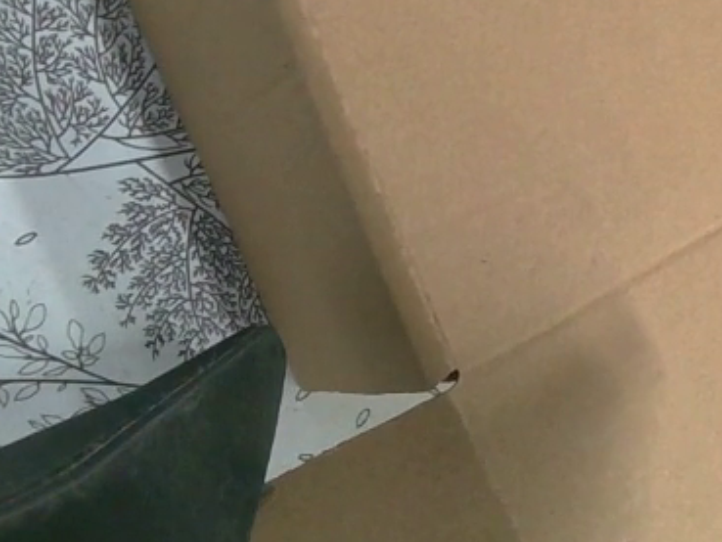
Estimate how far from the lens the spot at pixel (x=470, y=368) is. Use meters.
Around 0.143 m.
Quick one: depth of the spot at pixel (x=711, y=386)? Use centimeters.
Around 16.4 cm.
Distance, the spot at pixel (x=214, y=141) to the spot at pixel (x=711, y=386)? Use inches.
Around 4.5 in.
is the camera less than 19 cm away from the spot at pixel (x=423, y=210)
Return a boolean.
True
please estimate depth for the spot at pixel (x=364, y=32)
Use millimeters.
Around 146 mm.
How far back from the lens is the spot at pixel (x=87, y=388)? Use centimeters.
Around 18.1 cm.
